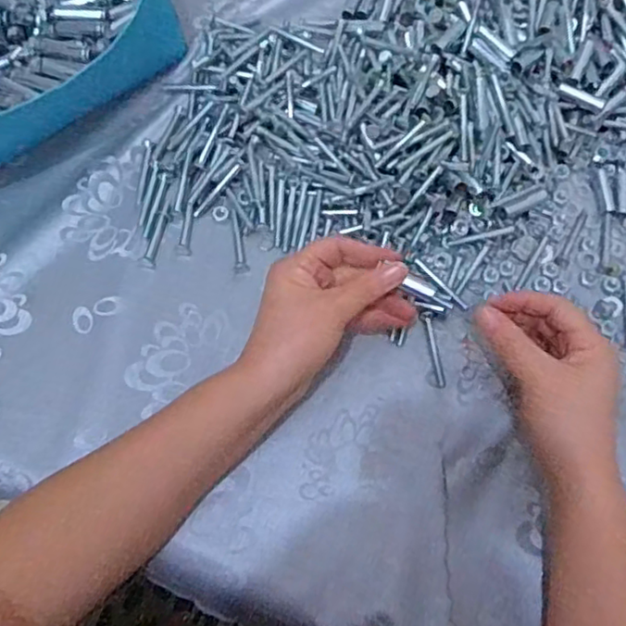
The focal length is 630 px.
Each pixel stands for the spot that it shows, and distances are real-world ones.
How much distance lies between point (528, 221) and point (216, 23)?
32.1 cm

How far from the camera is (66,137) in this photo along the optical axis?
0.515 meters

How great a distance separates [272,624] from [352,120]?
37.5 cm

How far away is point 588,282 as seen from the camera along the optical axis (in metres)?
0.490

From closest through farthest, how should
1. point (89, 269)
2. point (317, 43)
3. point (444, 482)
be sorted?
point (444, 482), point (89, 269), point (317, 43)

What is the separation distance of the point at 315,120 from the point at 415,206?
114 mm

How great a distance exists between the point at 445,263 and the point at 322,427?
159mm

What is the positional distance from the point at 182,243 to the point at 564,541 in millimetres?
330

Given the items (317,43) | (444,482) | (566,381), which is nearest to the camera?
(566,381)

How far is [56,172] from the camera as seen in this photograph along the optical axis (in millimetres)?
503

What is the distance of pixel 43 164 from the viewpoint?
50.7 cm

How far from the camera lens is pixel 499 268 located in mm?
490

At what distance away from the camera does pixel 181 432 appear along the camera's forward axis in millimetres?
372

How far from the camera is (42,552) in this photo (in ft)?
1.133

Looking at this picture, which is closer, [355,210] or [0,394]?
[0,394]

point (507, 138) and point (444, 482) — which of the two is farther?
point (507, 138)

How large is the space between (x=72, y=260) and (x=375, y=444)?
261 mm

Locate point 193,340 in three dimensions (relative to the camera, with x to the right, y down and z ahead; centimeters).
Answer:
(-8.7, 2.0, 45.6)

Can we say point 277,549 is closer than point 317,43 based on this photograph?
Yes

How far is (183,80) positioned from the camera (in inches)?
20.99

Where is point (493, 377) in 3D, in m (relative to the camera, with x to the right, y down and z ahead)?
(0.130, 0.047, 0.457)

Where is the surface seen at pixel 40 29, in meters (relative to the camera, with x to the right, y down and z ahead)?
(-0.221, -0.231, 0.513)

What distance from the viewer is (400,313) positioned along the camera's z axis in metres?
0.424
